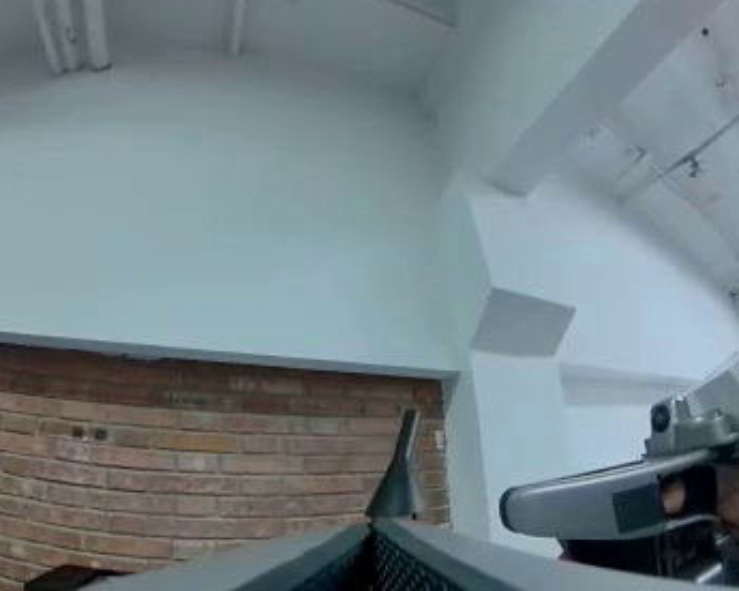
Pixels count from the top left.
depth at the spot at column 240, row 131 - 120.1 cm.
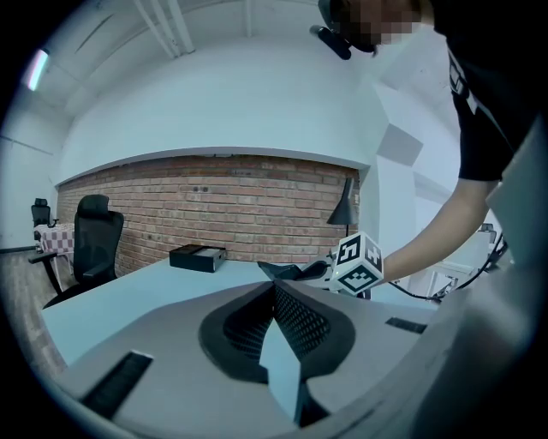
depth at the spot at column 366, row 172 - 73.4 cm.
